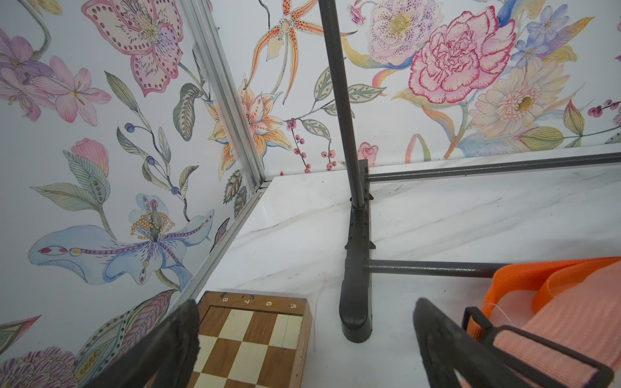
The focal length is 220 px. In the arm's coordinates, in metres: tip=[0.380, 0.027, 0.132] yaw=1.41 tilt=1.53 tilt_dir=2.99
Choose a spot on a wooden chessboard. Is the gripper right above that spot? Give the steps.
Wooden chessboard: at (248, 342)
Spot straight below the gripper: below the picture
Error right in the picture ≈ -0.071 m
Error up in the picture ≈ 0.044 m
Picture right, in the arm's axes = (cos(yaw), sin(yaw)) = (cos(1.41), sin(1.41)) = (0.160, 0.987)
Picture up, in the arm's axes = (-sin(yaw), cos(yaw)) = (-0.987, 0.160)
Move = error right · picture right + error up · picture up = -0.071 · (0.160, 0.987) + 0.044 · (-0.987, 0.160) = (-0.055, -0.063) m
Goal = tip + move = (0.380, 0.027) + (-0.055, -0.063) = (0.325, -0.036) m
Distance to move = √((-0.055)² + (-0.063)²) = 0.084 m
Lined up (within 0.02 m)? 0.084 ≥ 0.02, so no
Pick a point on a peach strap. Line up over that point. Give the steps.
Peach strap: at (554, 332)
Spot straight below the gripper: below the picture
Error right in the picture ≈ 0.133 m
Error up in the picture ≈ 0.015 m
Picture right, in the arm's axes = (cos(yaw), sin(yaw)) = (cos(1.41), sin(1.41)) = (0.160, 0.987)
Picture up, in the arm's axes = (-sin(yaw), cos(yaw)) = (-0.987, 0.160)
Move = error right · picture right + error up · picture up = 0.133 · (0.160, 0.987) + 0.015 · (-0.987, 0.160) = (0.006, 0.134) m
Goal = tip + move = (0.380, 0.027) + (0.006, 0.134) = (0.386, 0.161) m
Distance to move = √(0.006² + 0.134²) = 0.134 m
Lined up before the move (within 0.02 m)? 0.134 ≥ 0.02, so no
